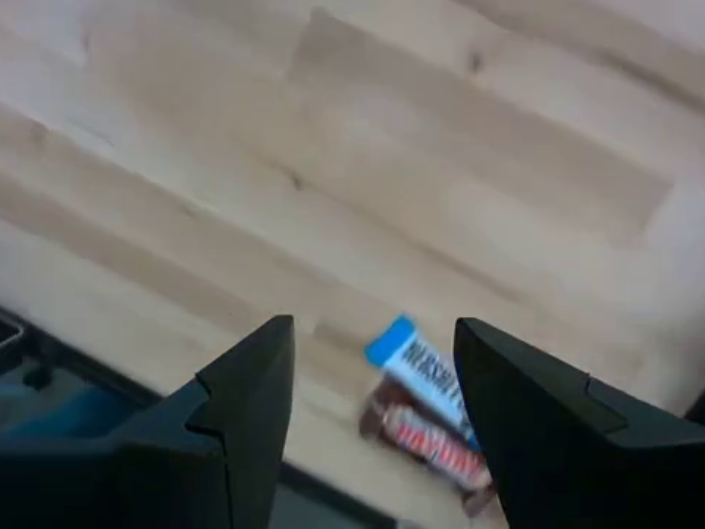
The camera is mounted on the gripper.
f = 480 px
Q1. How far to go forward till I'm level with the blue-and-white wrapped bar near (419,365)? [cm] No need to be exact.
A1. About 16 centimetres along the axis.

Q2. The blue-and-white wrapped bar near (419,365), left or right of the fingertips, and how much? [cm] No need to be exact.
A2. Around 4 centimetres to the right.

